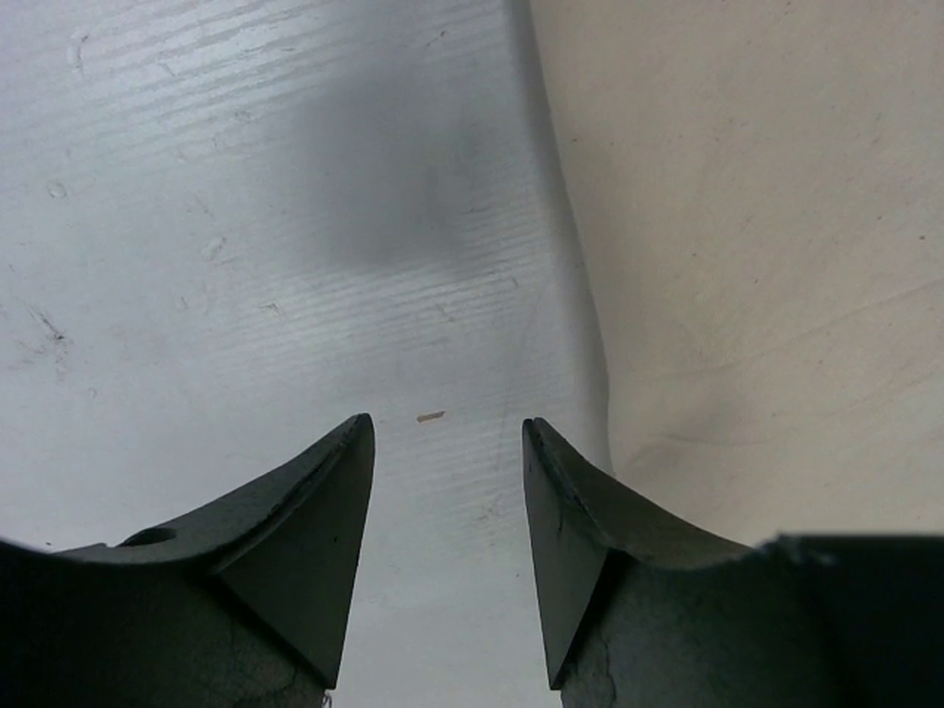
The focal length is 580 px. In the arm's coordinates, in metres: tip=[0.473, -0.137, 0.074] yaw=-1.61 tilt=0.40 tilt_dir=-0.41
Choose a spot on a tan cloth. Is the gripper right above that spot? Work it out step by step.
Tan cloth: pixel (752, 146)
Spot straight below the gripper: (432, 332)
Gap right in the picture: about 0.100 m
Gap up in the picture: about 0.059 m
Picture right, in the arm's axes = (cos(yaw), sin(yaw)) = (cos(-1.61), sin(-1.61)) = (-0.039, -0.999)
Picture up, in the arm's axes = (-sin(yaw), cos(yaw)) = (0.999, -0.039)
Move = gap right * picture right + gap up * picture up = 0.100 * (-0.039, -0.999) + 0.059 * (0.999, -0.039) = (0.055, -0.102) m
New position = tip + move = (0.473, -0.137) + (0.055, -0.102) = (0.528, -0.239) m
Distance to move = sqrt(0.055^2 + (-0.102)^2) = 0.116 m
Lined up (within 0.02 m)? 0.116 >= 0.02, so no
